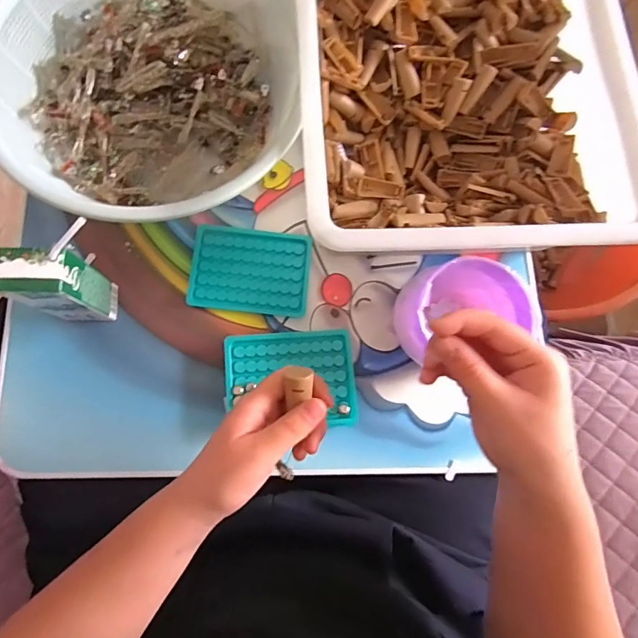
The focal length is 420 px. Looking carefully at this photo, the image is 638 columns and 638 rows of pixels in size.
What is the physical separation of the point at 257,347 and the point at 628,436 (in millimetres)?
480

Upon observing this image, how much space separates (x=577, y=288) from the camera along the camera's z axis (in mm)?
853

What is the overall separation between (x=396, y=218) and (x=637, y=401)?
1.366 ft

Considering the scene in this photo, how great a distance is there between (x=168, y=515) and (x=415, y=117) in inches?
18.24

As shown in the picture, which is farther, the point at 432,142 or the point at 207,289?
the point at 432,142

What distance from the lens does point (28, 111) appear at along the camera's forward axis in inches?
15.61

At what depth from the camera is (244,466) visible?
0.922 ft

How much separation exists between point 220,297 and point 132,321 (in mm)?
105

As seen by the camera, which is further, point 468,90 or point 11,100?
point 468,90

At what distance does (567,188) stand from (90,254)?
0.51 m

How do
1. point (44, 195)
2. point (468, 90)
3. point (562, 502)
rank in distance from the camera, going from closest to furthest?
1. point (562, 502)
2. point (44, 195)
3. point (468, 90)

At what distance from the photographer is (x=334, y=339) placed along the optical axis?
0.45 metres

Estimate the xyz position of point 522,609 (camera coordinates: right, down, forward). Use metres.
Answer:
(0.139, 0.203, 0.325)

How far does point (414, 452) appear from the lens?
0.46 meters

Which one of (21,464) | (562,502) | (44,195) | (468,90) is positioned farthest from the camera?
(468,90)

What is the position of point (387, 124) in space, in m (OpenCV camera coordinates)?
(0.075, -0.225, 0.480)

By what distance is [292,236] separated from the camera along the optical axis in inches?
18.79

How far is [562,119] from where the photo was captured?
18.88 inches

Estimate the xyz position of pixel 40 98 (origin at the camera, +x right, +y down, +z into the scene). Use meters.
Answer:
(-0.301, -0.238, 0.407)

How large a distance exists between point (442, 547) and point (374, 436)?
116mm

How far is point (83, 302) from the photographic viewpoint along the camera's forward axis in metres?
0.36

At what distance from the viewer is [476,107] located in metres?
0.48
